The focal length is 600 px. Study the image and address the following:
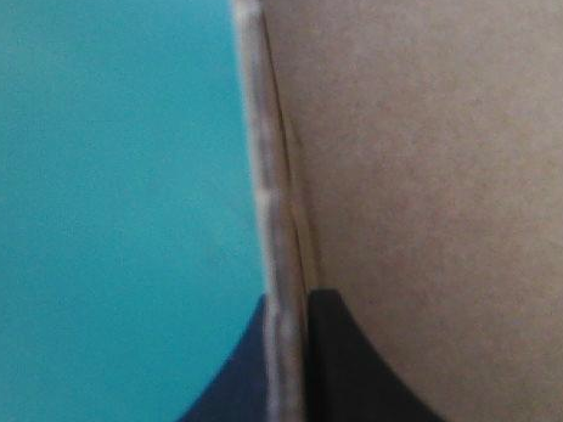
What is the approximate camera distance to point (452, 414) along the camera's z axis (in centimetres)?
24.9

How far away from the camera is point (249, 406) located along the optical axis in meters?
0.079

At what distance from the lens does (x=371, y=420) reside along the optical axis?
0.075 meters

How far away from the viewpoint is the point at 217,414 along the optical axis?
0.078m

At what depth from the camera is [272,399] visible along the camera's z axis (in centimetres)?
8.1

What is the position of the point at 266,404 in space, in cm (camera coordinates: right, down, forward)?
(-0.2, 2.5, 7.9)

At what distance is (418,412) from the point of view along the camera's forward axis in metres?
0.076

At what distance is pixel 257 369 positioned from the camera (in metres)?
0.088

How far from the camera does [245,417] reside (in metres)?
0.076

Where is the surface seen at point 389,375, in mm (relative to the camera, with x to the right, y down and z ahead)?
(15, 23, 86)

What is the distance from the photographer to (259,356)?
0.092m
